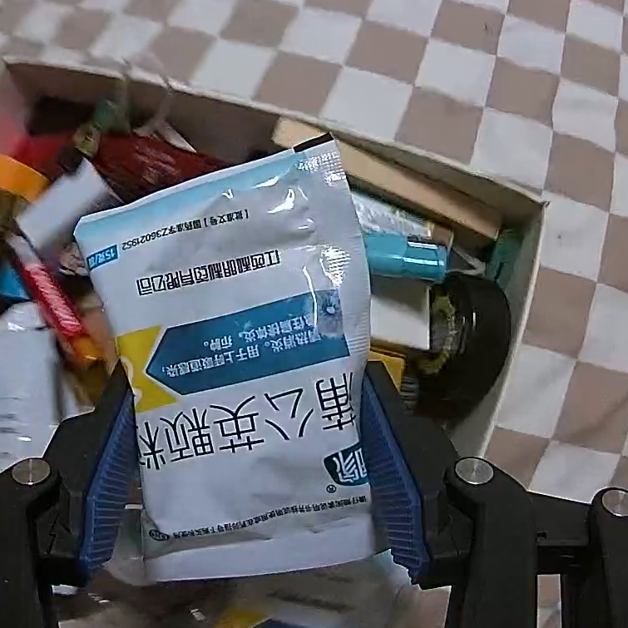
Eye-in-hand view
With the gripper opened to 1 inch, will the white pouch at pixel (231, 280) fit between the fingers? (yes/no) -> No
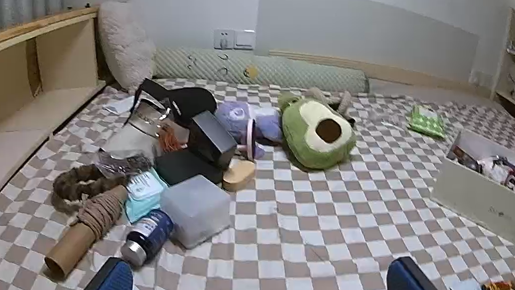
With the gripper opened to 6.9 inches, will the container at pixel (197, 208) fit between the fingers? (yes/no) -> Yes
